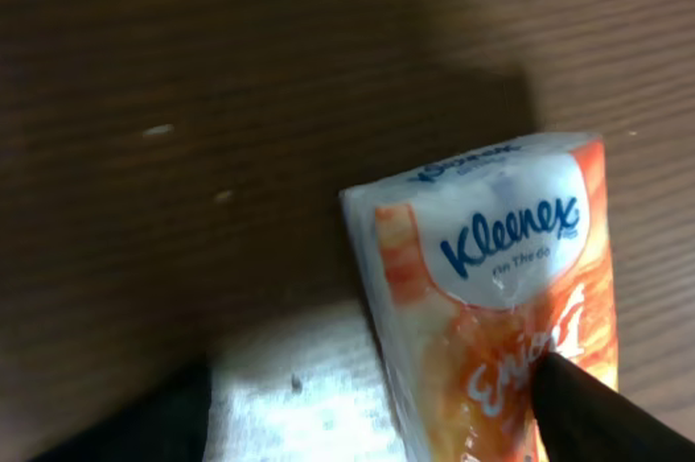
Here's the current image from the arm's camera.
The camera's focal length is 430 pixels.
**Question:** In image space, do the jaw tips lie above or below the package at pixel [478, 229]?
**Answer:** below

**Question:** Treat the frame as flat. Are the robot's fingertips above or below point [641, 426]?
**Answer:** above

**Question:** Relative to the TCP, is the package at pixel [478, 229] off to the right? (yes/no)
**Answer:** yes

